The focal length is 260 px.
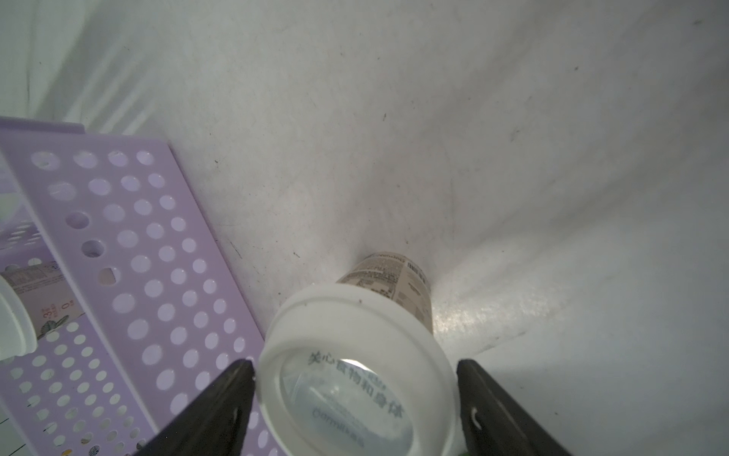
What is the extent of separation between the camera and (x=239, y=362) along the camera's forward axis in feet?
0.294

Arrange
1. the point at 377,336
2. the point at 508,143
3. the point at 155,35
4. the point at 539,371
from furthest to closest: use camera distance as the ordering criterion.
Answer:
the point at 155,35 → the point at 539,371 → the point at 508,143 → the point at 377,336

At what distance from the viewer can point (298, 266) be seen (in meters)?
0.172

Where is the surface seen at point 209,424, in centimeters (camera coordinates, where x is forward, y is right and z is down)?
(6.8, -3.9, 4.9)

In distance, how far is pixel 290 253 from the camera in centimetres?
17.2

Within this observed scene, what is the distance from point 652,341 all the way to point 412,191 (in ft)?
0.401

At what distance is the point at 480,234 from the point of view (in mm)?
126

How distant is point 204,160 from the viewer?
0.177 metres

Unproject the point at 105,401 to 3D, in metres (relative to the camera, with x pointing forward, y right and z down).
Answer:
(0.281, -0.275, 0.179)

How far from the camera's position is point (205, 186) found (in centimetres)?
18.3

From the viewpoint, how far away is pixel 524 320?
0.424ft

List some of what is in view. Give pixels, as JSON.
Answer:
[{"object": "gripped cup", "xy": [354, 386]}]

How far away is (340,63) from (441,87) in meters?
0.052

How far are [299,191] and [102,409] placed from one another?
13.37 inches

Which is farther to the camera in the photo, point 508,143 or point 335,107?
point 335,107

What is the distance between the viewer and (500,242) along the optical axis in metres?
0.124

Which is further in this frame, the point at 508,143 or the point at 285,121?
the point at 285,121

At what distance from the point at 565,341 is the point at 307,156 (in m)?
0.161
